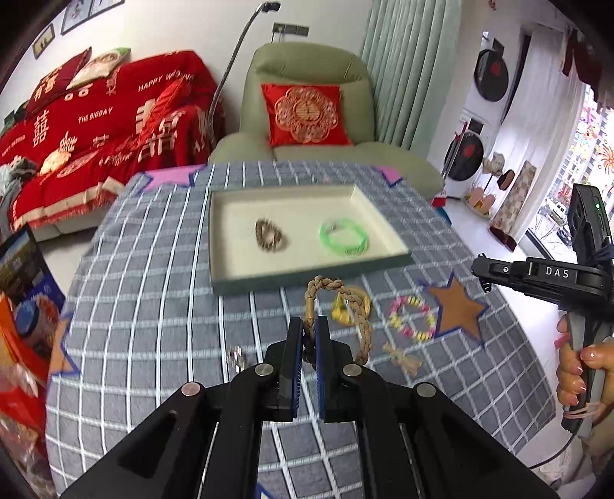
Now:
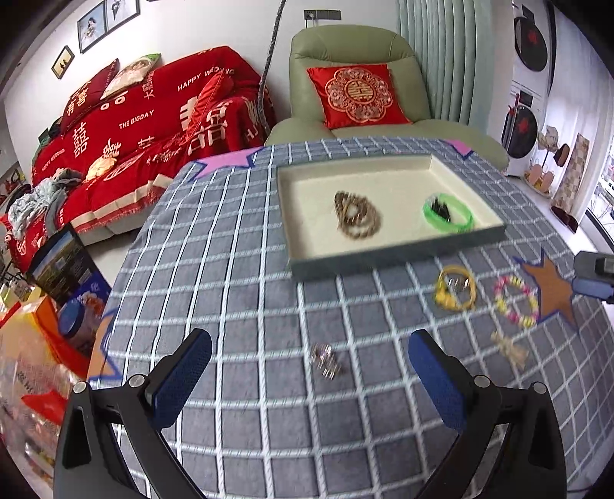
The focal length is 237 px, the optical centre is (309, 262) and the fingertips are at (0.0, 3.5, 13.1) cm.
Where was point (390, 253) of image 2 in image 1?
[296, 275]
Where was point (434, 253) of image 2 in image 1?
[338, 276]
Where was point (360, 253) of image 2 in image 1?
[269, 275]
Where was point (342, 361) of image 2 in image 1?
[250, 361]
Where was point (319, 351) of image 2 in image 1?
[233, 353]
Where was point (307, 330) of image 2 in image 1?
[224, 336]
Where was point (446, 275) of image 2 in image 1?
[344, 295]
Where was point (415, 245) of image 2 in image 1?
[319, 269]
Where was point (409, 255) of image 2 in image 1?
[313, 276]
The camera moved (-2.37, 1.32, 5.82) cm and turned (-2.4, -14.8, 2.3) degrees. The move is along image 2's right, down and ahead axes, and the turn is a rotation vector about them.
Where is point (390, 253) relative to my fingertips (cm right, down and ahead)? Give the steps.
In image 1: (296, 275)
Lens distortion: too large to triangulate
Depth ~ 22.5 cm
Right of the camera ~ 8.0 cm
Down from the camera ~ -0.9 cm
From the fingertips = (right, down, depth) - fingertips = (8.0, -0.9, 22.5) - (0.0, 3.5, 13.1) = (8.0, -4.4, 9.4) cm
Would closing now pinch that exact spot? no
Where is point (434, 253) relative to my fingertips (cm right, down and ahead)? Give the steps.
In image 1: (338, 276)
Lens distortion: too large to triangulate
Depth ~ 24.0 cm
Right of the camera ~ 14.1 cm
Down from the camera ~ -1.0 cm
From the fingertips = (right, down, depth) - fingertips = (14.1, -1.0, 24.0) - (0.0, 3.5, 13.1) = (14.1, -4.5, 10.9) cm
Would closing now pinch that exact spot? no
